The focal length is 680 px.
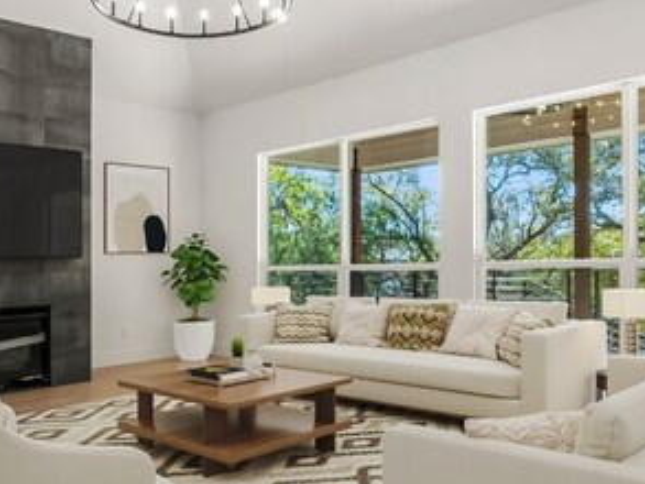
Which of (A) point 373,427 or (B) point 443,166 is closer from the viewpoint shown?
(A) point 373,427

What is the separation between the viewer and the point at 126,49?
6638 mm

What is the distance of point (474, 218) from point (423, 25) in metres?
1.70

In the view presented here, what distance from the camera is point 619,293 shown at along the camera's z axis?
4.42 m

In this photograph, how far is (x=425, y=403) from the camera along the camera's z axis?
14.8 feet

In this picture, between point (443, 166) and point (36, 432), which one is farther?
point (443, 166)

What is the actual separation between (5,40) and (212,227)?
3178mm

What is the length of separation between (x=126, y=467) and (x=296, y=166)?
590cm

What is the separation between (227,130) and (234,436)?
5.03m

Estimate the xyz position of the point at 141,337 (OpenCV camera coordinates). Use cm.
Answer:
(-201, 106, 732)

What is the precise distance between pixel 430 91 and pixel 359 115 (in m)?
0.81

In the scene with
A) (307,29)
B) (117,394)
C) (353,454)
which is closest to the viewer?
(353,454)

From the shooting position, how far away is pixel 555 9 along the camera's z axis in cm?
550

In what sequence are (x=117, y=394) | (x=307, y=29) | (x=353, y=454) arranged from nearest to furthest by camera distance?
(x=353, y=454), (x=117, y=394), (x=307, y=29)

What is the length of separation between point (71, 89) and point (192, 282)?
241cm

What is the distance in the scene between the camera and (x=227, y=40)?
22.6 ft

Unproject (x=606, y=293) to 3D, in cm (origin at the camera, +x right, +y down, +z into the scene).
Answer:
(177, 34, 446)

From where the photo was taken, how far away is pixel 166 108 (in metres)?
7.80

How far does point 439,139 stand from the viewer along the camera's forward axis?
244 inches

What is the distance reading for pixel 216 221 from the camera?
26.2 feet

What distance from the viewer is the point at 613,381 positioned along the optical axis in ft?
11.4

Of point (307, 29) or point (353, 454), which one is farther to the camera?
point (307, 29)

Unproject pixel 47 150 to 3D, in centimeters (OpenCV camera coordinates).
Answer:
(-245, -80, 586)
